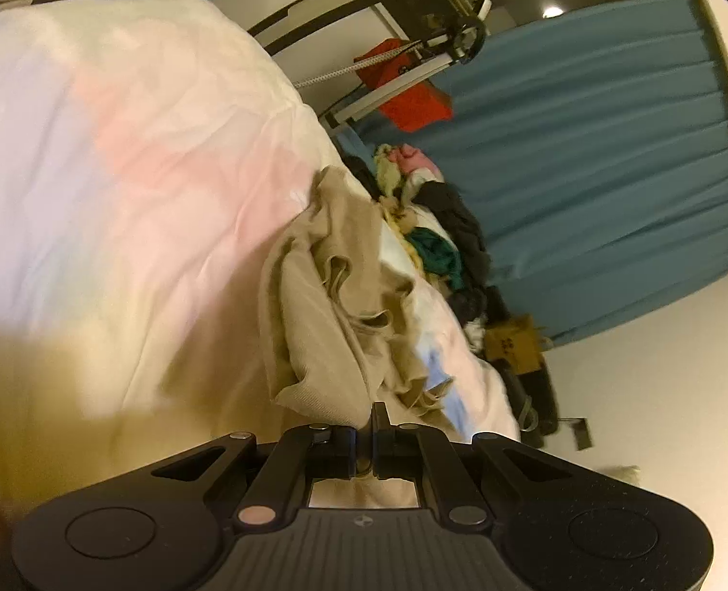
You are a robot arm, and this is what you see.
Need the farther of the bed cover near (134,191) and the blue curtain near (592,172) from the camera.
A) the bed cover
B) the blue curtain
B)
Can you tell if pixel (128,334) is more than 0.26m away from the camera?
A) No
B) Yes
A)
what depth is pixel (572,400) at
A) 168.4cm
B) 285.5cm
A)
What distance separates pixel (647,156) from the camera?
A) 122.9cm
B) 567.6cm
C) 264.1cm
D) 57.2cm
A)
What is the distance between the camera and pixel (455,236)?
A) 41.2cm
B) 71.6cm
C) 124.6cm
C)
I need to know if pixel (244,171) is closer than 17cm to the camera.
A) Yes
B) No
B)
